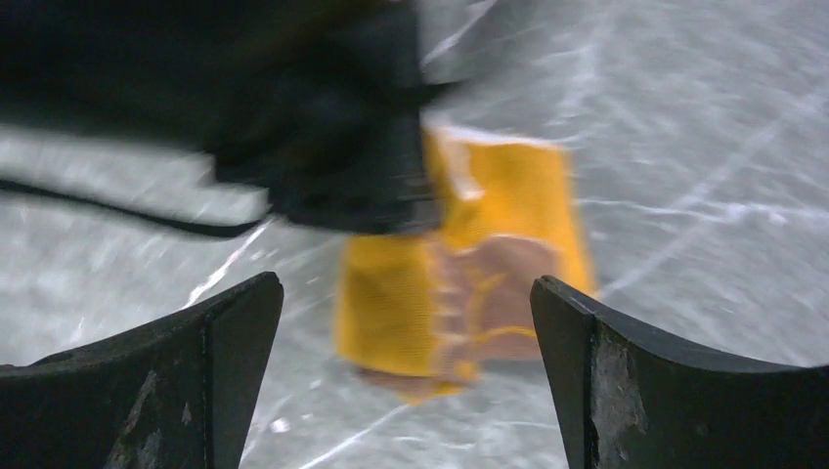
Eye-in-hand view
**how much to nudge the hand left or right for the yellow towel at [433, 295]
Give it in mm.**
Right by 11 millimetres

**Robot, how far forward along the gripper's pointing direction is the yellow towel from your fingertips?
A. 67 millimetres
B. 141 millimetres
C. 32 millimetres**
C

